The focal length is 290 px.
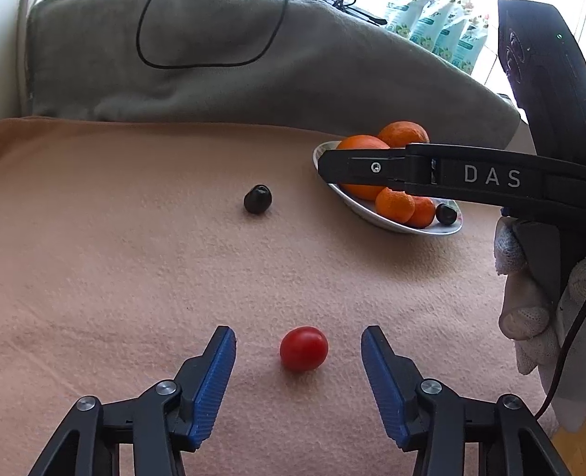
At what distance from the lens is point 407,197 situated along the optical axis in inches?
9.63

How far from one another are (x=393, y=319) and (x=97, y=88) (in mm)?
411

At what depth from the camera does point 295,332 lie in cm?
14.2

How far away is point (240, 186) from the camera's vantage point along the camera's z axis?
0.872 ft

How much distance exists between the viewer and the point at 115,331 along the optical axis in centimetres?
13.2

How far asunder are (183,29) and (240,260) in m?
0.265

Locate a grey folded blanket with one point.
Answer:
[229,74]

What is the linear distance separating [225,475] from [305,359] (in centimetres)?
7.1

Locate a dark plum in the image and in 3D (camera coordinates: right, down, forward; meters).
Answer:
(257, 198), at (-0.029, -0.032, 0.232)

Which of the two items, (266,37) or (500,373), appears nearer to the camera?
(500,373)

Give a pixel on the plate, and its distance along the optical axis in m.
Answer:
(369, 214), 0.231 m

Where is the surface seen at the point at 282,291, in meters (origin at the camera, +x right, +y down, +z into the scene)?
(-0.007, 0.035, 0.186)

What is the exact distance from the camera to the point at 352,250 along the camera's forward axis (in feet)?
0.773

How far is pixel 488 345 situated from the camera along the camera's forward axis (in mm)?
184

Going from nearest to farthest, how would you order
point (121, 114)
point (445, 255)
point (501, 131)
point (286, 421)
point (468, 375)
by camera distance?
1. point (286, 421)
2. point (468, 375)
3. point (445, 255)
4. point (121, 114)
5. point (501, 131)

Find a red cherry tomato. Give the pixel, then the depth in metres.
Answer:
(304, 349), 0.135 metres

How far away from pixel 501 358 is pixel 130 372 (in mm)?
268

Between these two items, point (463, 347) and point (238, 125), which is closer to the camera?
point (463, 347)

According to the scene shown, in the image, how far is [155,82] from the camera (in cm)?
27.8

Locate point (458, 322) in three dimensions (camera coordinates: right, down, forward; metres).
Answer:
(0.134, 0.067, 0.197)

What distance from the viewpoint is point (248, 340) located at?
15.2cm
